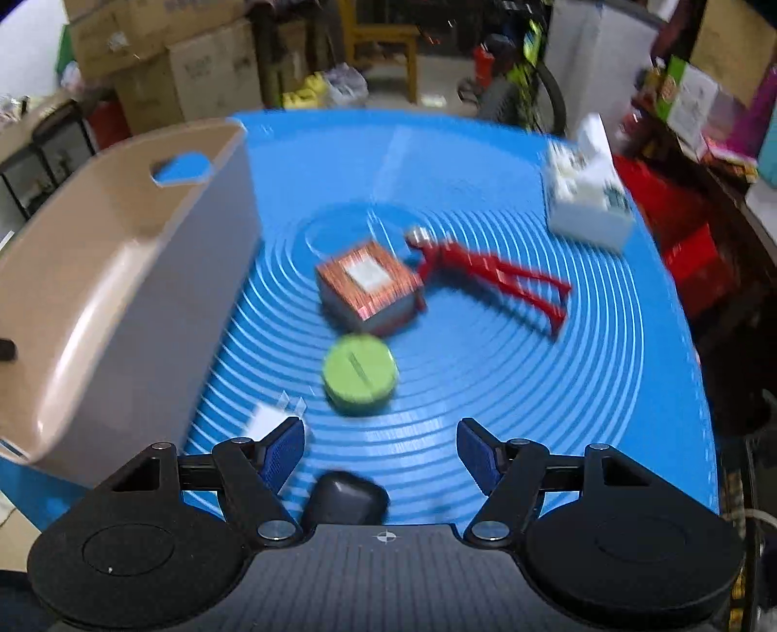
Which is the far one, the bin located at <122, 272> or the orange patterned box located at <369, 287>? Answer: bin
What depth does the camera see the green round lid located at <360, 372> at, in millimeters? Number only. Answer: 224
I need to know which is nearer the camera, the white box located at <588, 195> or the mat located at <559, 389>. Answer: mat
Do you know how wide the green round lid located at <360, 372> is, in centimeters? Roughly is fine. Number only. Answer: 5
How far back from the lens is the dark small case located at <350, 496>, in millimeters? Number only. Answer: 178
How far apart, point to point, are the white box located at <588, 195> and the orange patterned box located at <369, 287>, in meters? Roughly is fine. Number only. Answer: 0.24
